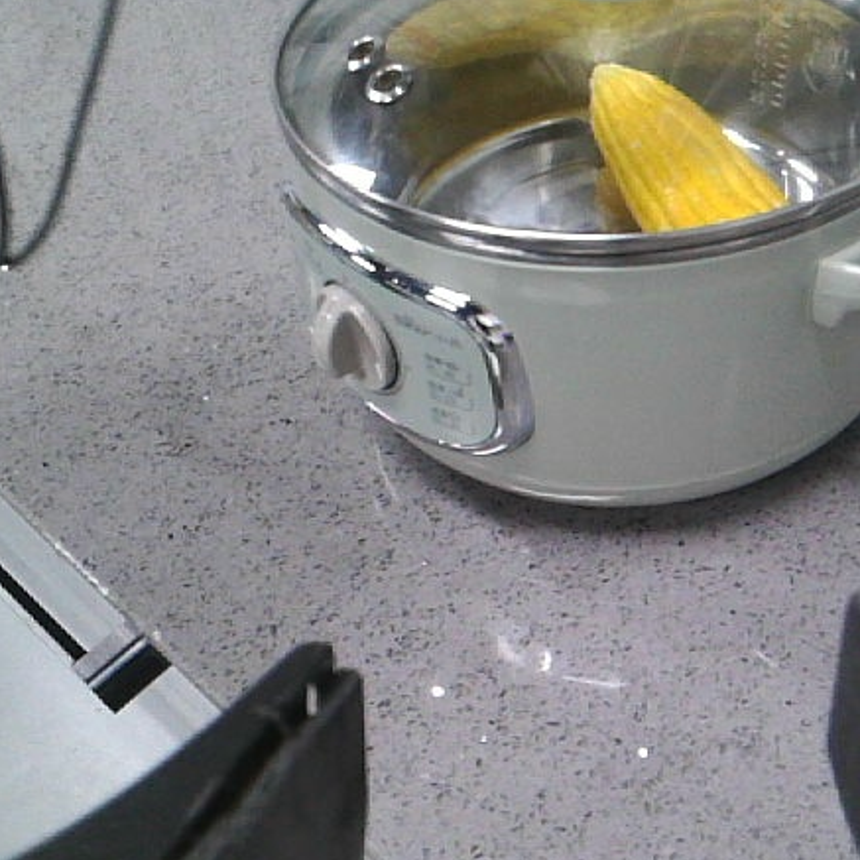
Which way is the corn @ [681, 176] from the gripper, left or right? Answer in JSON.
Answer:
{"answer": "right"}
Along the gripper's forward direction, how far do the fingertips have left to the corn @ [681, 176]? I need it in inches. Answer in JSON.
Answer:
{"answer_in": 11}
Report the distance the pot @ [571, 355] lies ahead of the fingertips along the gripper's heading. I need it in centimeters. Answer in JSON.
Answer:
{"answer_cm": 19}
